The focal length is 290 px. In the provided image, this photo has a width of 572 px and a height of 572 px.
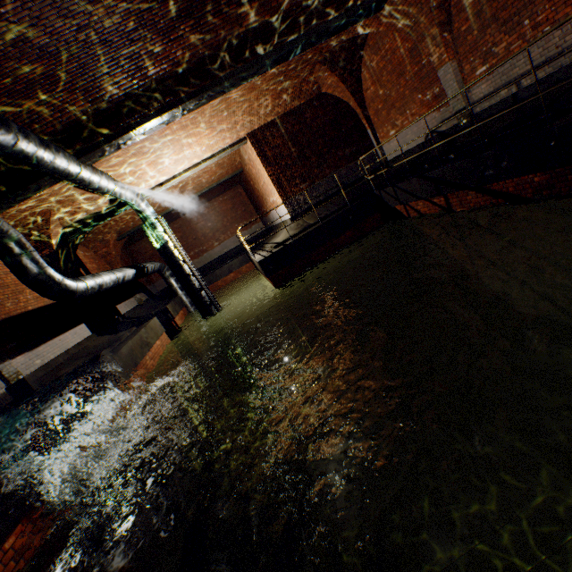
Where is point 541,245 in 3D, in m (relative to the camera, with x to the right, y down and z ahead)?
(5.34, -0.85, 5.98)

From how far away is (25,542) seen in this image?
3.71 meters

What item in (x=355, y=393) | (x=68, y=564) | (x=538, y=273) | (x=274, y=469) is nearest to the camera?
(x=68, y=564)

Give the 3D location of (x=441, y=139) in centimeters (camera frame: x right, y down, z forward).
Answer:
(513, -483, 945)

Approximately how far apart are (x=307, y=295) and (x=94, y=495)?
7.78 m

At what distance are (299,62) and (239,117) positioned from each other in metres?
2.70

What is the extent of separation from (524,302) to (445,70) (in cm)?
664

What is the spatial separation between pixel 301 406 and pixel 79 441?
6.40 metres

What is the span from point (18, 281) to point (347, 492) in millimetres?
11523

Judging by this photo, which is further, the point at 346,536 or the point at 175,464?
the point at 175,464

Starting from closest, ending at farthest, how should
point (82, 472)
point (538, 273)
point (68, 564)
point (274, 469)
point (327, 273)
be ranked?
point (68, 564) → point (82, 472) → point (538, 273) → point (274, 469) → point (327, 273)

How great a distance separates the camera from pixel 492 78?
722 cm

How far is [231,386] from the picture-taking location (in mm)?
13562

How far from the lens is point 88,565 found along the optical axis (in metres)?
4.25

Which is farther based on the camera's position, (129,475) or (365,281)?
(365,281)

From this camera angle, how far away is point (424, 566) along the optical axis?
16.0 ft

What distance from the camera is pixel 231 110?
31.4ft

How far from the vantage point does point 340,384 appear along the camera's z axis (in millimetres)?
9859

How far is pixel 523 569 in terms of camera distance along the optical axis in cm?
421

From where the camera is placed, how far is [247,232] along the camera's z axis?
2195 cm

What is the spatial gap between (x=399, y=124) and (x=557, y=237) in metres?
7.43

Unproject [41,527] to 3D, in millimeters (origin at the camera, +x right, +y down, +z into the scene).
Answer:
(-3389, 3352, 3965)
